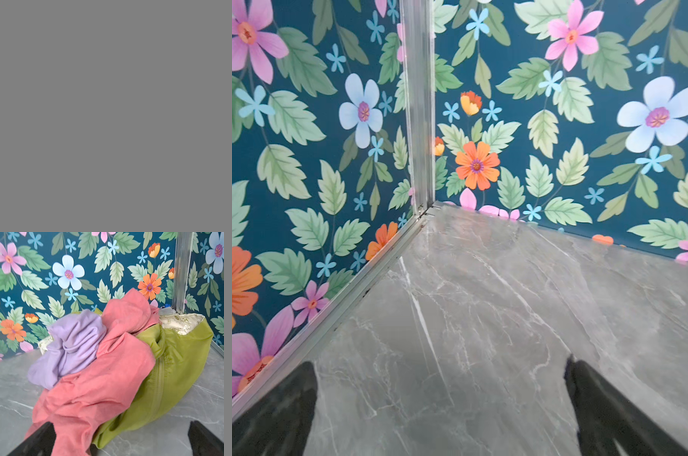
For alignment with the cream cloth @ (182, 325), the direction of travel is right.
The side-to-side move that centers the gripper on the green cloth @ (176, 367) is 12.4 cm to the right.
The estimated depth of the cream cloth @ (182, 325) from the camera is 38.6 cm.
